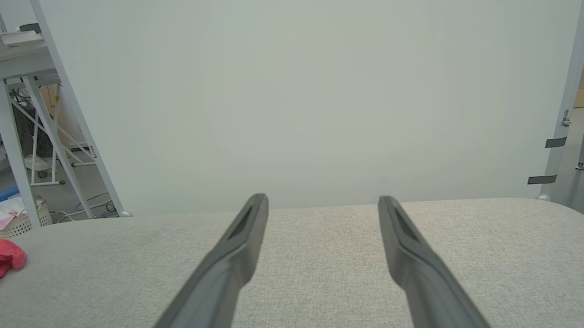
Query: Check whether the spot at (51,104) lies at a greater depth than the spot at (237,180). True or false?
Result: true
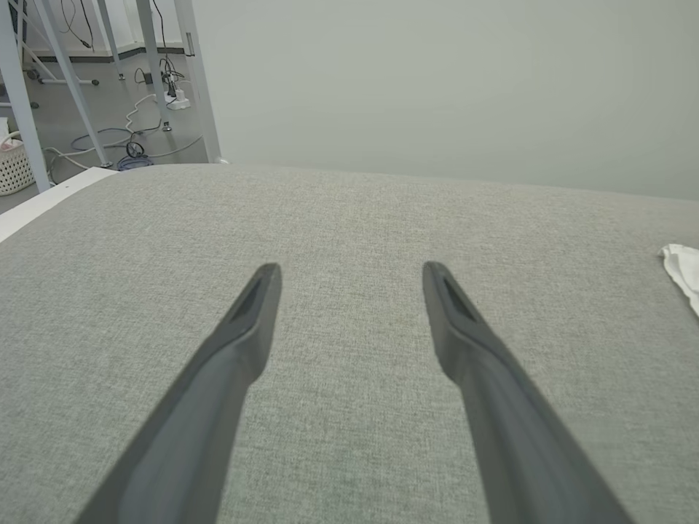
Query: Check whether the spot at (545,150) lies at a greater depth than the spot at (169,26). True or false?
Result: false
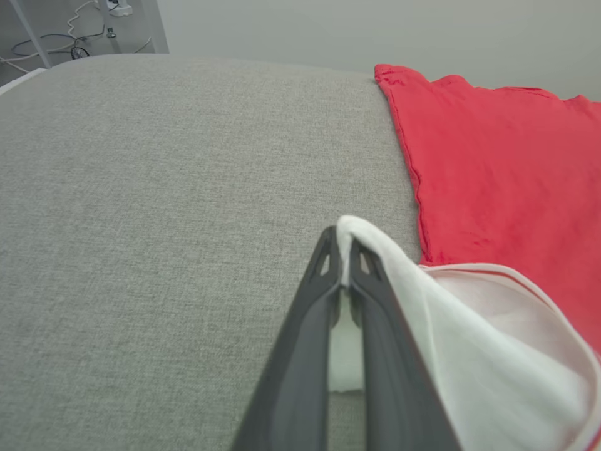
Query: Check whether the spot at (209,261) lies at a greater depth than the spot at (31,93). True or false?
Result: false
